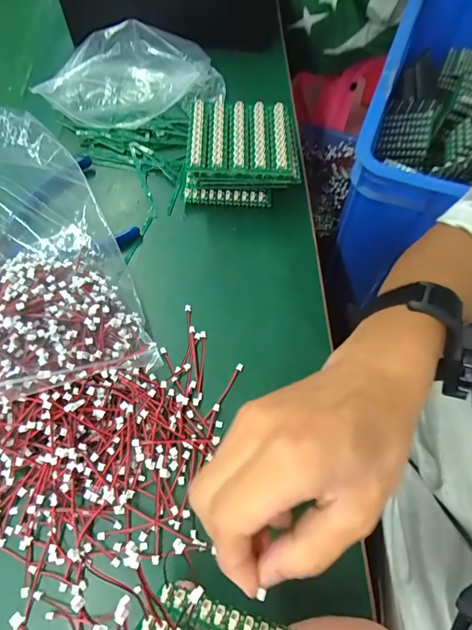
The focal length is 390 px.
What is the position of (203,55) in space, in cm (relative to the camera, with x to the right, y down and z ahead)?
(-3.4, -27.5, 40.7)

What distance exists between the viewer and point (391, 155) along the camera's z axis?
63.7cm

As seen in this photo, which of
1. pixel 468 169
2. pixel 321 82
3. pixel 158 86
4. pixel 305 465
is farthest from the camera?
pixel 321 82

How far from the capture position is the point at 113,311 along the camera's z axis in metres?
0.29

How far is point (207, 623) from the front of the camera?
19.1 centimetres

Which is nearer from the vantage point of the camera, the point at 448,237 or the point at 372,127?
the point at 448,237

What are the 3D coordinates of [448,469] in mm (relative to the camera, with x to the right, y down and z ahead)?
(178, 129, 328)

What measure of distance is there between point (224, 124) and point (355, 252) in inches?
12.67

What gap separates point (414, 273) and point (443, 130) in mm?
589

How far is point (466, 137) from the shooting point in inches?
24.22

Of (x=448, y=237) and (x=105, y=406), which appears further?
(x=448, y=237)

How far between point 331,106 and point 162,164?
1046 mm

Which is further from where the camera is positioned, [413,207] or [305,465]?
[413,207]

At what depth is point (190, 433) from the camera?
0.884ft

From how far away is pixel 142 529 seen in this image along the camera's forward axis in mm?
244

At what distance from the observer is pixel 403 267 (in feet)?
1.08

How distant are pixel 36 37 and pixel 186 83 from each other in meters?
0.24

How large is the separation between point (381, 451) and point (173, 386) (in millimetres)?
156

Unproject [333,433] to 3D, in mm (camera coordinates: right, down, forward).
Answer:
(40, 49, 160)

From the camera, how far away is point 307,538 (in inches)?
6.70

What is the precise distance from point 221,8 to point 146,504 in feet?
1.68

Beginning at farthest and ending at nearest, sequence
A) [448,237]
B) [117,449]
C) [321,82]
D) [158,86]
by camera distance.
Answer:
[321,82] → [158,86] → [448,237] → [117,449]

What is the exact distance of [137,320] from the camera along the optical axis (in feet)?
0.97
